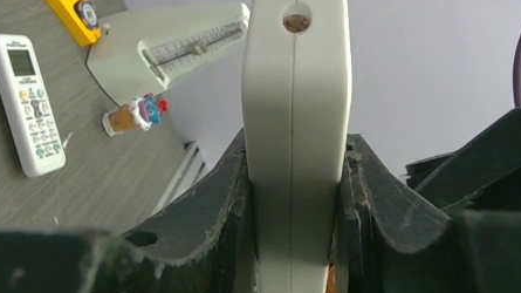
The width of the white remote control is 1.6 inches.
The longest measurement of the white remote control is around 5.2 inches.
